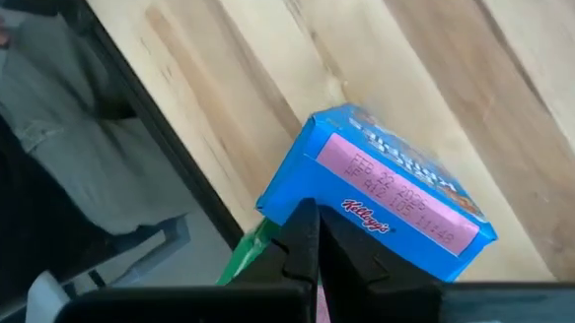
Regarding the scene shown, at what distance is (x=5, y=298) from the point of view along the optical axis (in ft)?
1.92

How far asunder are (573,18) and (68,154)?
25.64 inches

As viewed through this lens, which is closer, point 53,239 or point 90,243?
point 53,239

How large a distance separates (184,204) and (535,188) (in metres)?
0.56

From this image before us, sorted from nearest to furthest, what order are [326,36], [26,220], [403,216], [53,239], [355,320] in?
1. [355,320]
2. [403,216]
3. [326,36]
4. [26,220]
5. [53,239]

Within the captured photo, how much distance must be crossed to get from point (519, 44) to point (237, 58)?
0.588 feet

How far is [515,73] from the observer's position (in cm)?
18.3

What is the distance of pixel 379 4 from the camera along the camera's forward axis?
197 millimetres

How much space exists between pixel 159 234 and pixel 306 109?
731 millimetres

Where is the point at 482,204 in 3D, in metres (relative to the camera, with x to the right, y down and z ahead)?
(0.129, 0.028, 0.207)

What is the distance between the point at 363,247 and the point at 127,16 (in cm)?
27.0

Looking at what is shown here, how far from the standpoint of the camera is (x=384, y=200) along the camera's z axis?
0.337 ft

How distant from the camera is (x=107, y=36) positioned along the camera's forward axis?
26.6cm

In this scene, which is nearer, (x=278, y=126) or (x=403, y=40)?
(x=403, y=40)

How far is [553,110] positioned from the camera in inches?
7.16

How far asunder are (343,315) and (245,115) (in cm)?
19.0

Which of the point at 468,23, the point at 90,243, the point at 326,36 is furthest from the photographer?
the point at 90,243

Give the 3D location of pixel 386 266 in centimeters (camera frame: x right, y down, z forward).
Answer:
(2.0, 2.1, 6.4)

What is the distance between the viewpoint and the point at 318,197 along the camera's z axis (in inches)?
4.30

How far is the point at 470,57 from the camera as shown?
18.8cm

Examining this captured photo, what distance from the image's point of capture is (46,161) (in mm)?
551

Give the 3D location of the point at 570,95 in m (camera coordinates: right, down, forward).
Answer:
(0.161, -0.038, 0.178)

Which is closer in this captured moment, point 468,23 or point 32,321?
point 468,23
